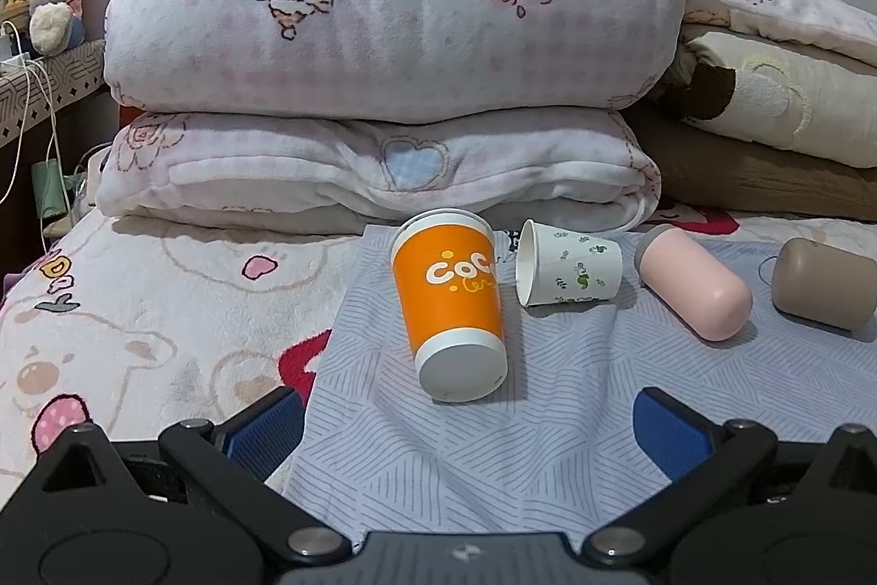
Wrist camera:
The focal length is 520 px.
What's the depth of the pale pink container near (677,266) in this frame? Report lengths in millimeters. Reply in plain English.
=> The pale pink container near (677,266) sits 413mm from the camera.
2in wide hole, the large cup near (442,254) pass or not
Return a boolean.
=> False
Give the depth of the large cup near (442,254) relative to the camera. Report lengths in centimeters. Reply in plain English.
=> The depth of the large cup near (442,254) is 36.7cm.
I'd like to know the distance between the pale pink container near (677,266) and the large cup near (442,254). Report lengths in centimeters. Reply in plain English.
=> The Euclidean distance from the pale pink container near (677,266) to the large cup near (442,254) measures 20.2cm.
